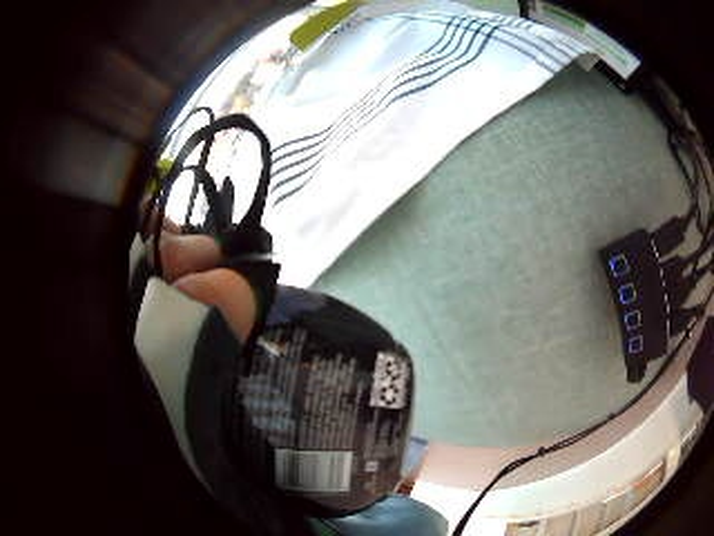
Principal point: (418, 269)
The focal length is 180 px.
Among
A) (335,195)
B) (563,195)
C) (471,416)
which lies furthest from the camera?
(471,416)

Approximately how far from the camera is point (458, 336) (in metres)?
0.142

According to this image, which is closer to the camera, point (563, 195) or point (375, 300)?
point (563, 195)

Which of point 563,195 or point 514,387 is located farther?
point 514,387

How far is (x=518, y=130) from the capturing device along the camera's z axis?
3.38 inches

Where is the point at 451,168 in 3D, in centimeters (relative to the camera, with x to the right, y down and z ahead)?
(2.3, -6.9, 11.1)

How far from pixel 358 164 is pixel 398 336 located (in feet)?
0.500

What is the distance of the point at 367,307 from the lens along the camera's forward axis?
172 millimetres

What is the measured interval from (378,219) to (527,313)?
0.136 meters

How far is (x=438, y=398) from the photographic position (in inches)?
6.76

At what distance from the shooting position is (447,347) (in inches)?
5.86

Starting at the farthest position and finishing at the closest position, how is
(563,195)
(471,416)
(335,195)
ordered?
(471,416) > (335,195) > (563,195)

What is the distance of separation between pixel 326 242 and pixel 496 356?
6.43 inches

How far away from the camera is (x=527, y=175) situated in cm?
9.3

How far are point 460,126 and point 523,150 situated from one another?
4.5 cm

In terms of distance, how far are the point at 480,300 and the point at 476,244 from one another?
0.133 ft

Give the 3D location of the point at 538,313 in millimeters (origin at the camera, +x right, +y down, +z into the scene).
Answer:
(87, 32, 112)

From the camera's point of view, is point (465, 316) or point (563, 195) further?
point (465, 316)

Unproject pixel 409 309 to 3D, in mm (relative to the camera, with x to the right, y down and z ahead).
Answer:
(-8, 33, 153)

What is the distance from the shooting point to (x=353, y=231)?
12.3 cm

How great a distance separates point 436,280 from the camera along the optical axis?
0.137 meters

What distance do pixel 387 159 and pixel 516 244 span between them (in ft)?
0.349

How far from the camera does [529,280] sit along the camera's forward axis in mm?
110
